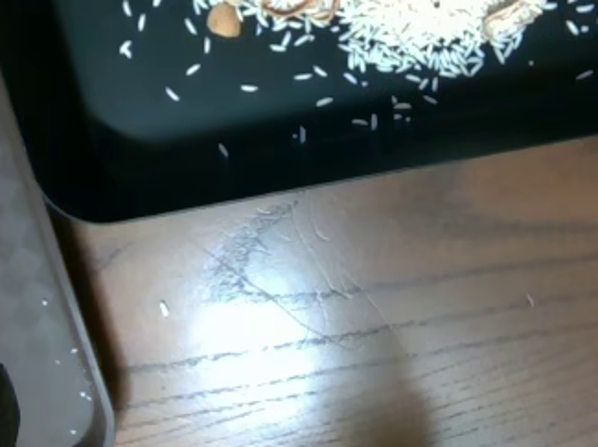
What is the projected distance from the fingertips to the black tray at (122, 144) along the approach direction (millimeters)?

approximately 170 mm

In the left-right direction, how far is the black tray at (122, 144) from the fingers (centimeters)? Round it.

8 cm left

